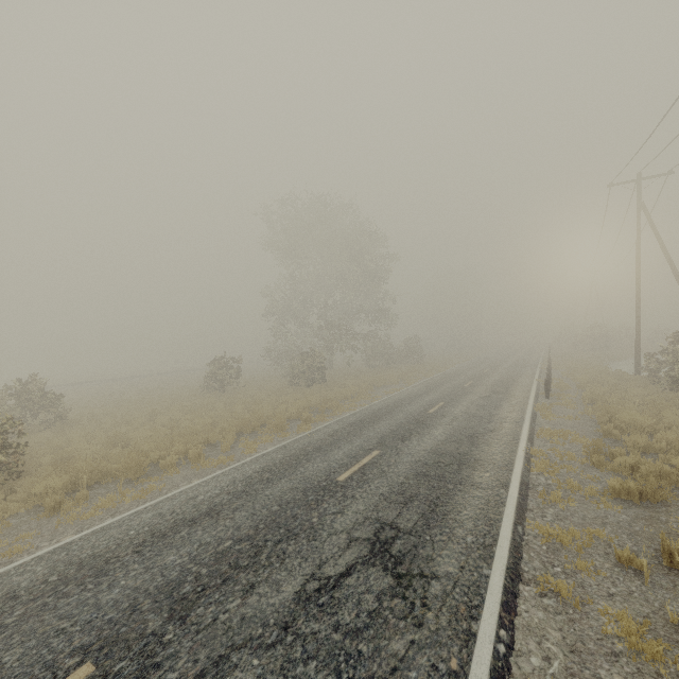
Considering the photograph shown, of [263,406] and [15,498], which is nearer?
[15,498]

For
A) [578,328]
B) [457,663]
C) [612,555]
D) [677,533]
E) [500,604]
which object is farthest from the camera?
[578,328]

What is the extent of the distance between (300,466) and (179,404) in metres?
14.6

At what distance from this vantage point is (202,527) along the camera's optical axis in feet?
21.0

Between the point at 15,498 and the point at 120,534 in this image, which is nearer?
the point at 120,534

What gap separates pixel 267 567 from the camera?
16.8 ft

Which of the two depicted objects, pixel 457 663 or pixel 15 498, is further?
pixel 15 498

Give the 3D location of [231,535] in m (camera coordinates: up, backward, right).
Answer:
(-3.50, -6.07, -1.92)

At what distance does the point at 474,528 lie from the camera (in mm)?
5918

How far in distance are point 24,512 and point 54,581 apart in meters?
4.43

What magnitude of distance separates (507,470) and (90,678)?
8.23 metres

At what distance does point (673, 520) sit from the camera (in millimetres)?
6098

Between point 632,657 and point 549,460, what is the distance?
230 inches

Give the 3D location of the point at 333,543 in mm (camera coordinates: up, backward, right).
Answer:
(-3381, -5621, -97)

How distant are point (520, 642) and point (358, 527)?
2774mm

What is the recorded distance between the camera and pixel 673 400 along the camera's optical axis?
13281 millimetres

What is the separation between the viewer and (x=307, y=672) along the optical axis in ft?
11.5

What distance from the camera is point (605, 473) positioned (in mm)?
8148

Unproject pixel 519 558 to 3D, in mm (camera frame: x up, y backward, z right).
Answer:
(-3398, -5266, 2789)

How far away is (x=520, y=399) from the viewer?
53.5ft

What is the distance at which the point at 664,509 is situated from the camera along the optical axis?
645cm

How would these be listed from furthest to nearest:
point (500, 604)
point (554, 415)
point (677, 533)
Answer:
1. point (554, 415)
2. point (677, 533)
3. point (500, 604)
